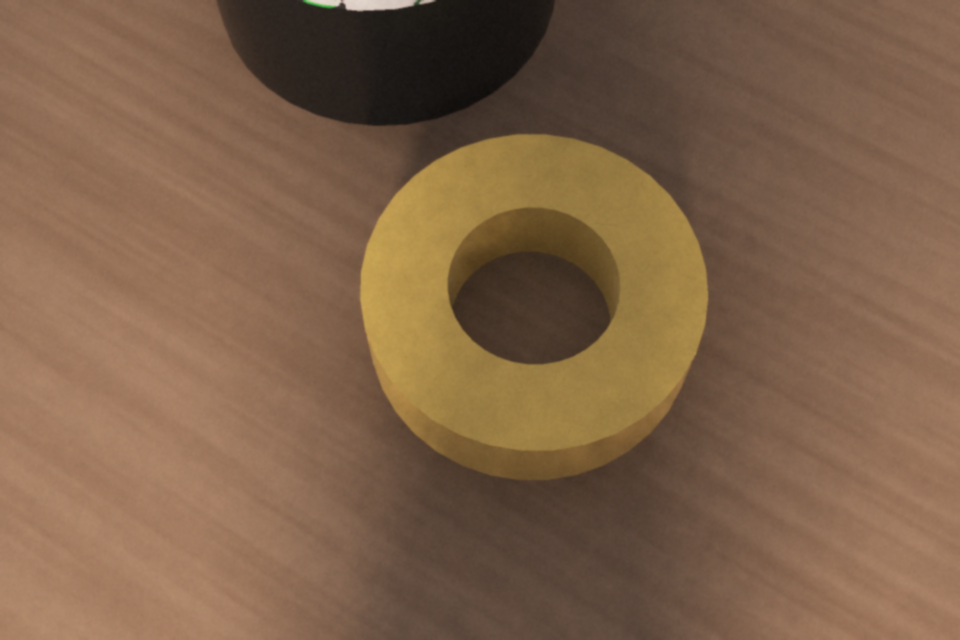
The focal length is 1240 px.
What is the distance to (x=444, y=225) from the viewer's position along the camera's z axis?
0.234 metres

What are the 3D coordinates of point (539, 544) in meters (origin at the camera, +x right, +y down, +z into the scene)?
(0.011, 0.042, 0.229)

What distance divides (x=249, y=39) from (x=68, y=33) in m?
0.049

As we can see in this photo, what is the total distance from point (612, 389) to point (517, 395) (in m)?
0.017

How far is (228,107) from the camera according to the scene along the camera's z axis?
0.875 feet

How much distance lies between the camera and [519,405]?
0.220 metres

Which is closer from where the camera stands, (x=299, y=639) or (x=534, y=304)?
(x=299, y=639)

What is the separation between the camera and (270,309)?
248 millimetres

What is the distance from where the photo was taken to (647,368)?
0.223 meters

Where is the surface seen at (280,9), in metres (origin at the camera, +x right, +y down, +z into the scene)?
(-0.038, -0.059, 0.234)

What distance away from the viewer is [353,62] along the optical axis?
0.800ft

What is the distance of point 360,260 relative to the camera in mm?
252

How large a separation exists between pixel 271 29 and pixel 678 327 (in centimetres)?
9.8

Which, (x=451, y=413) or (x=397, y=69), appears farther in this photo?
(x=397, y=69)

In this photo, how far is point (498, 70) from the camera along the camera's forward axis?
26.2cm

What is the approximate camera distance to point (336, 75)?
249 millimetres

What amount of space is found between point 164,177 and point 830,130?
0.141 meters

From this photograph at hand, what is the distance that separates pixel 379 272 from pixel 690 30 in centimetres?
9.6

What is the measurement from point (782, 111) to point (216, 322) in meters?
0.127

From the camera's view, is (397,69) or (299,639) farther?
(397,69)

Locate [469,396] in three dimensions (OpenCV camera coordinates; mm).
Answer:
(-2, 14, 221)
